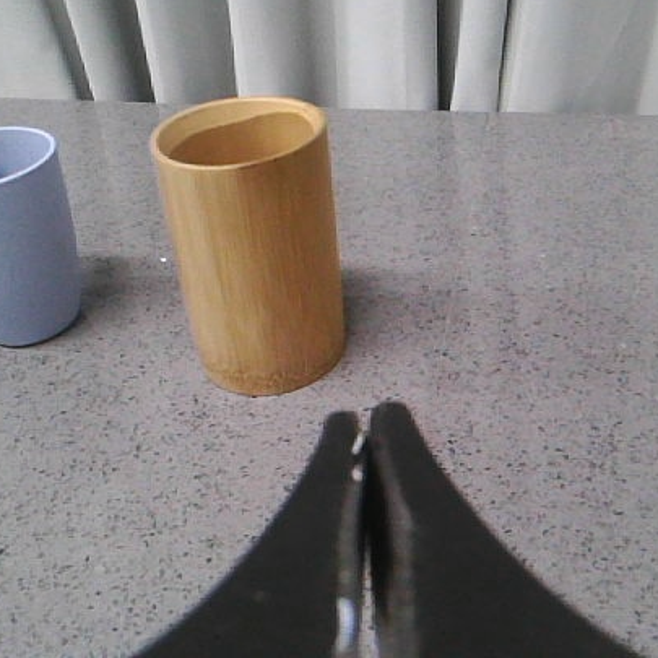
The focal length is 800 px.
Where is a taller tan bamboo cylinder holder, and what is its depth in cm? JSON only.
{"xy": [264, 182], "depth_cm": 33.9}
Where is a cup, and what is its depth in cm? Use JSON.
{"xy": [0, 236], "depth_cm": 39.9}
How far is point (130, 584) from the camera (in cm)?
31.5
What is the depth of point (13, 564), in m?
0.33
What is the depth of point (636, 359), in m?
0.41
